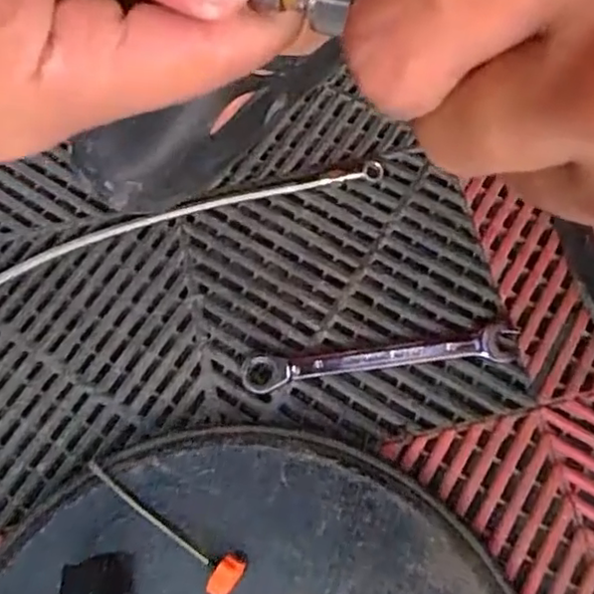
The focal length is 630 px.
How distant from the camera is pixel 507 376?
40.3 centimetres

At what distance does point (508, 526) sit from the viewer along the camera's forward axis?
1.214 feet

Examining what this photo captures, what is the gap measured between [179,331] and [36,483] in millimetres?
127

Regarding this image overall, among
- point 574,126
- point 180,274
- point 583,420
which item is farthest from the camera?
point 180,274

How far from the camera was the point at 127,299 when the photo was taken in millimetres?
434

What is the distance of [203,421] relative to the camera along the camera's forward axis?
1.311 feet

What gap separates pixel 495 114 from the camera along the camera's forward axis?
9.3 cm

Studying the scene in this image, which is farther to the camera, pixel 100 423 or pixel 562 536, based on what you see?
pixel 100 423

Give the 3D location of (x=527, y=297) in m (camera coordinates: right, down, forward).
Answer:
(0.153, 0.000, 0.418)

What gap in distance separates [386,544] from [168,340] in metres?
0.187

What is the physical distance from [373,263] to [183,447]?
0.174 metres

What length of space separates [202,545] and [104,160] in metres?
0.242

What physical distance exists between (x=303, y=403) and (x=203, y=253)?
127 millimetres

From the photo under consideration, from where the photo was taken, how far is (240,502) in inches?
14.22

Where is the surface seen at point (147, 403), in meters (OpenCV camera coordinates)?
(-0.096, 0.069, 0.409)

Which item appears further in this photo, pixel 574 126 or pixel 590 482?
pixel 590 482

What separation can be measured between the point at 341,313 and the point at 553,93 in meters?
0.341

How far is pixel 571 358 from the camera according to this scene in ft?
1.326

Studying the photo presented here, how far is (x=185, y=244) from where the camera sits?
444 millimetres

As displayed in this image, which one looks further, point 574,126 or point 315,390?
point 315,390

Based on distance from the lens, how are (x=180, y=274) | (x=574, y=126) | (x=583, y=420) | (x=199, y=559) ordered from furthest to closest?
(x=180, y=274), (x=583, y=420), (x=199, y=559), (x=574, y=126)

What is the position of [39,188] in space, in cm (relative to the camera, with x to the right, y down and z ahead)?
(-19.1, -8.0, 46.7)

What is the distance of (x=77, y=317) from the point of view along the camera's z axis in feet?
1.412
